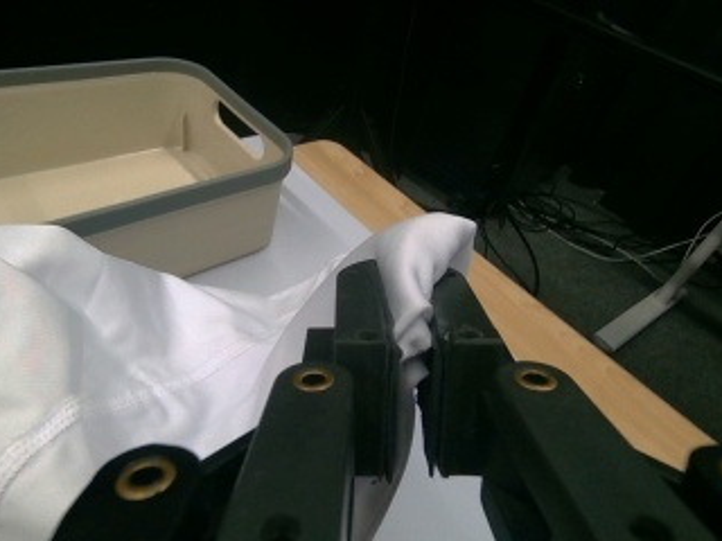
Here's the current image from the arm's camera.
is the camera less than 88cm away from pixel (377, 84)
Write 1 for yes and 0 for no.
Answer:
0
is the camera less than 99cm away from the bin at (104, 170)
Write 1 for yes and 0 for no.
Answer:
1
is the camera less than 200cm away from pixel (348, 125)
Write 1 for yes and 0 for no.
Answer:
1
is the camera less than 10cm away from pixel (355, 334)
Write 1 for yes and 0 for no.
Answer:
1
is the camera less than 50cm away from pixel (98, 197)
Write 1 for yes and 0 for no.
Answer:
1
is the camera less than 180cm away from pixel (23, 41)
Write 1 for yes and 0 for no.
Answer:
1
